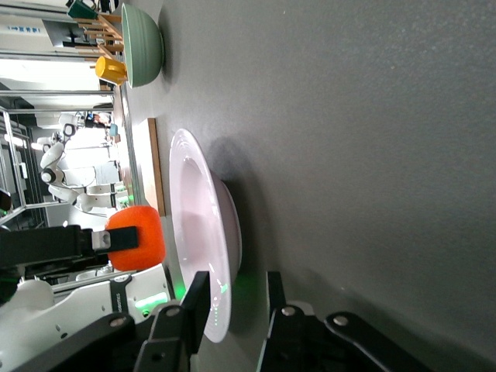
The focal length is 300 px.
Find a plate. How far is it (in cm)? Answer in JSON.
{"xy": [207, 235], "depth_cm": 35.7}
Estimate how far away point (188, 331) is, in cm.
12.3
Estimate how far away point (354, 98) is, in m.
0.14
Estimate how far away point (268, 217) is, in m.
0.23
